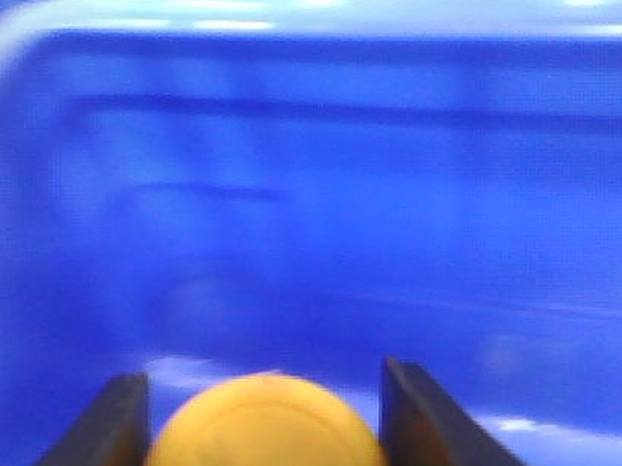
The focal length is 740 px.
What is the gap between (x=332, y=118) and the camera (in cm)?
20.8

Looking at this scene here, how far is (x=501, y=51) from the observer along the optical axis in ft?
0.57

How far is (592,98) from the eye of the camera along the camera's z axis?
183 millimetres

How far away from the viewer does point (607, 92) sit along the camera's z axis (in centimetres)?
18.0

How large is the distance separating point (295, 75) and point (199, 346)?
151 mm

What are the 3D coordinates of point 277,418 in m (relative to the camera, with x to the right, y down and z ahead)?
(-0.005, 0.026, 0.105)

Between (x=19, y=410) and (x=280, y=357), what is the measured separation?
10.9cm

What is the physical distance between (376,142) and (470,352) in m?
0.11

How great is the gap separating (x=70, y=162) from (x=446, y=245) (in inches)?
5.01

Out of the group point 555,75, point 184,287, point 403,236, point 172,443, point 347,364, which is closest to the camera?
point 172,443

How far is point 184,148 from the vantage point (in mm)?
235

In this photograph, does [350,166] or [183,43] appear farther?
[350,166]

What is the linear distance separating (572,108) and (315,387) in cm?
11.3

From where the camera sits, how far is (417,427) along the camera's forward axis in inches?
3.77

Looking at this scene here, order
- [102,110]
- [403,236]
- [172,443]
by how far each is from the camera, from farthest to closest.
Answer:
[403,236], [102,110], [172,443]

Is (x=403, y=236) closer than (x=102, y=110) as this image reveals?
No

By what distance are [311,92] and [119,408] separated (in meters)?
0.12

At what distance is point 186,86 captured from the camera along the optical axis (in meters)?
0.21

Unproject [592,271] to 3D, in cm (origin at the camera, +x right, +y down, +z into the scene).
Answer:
(9.2, 1.3, 25.3)

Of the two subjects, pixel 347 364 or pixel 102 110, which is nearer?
pixel 102 110

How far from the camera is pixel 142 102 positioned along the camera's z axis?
219mm

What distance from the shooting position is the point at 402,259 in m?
0.27

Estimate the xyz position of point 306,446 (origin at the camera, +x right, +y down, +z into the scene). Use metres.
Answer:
(-0.001, 0.029, 0.103)
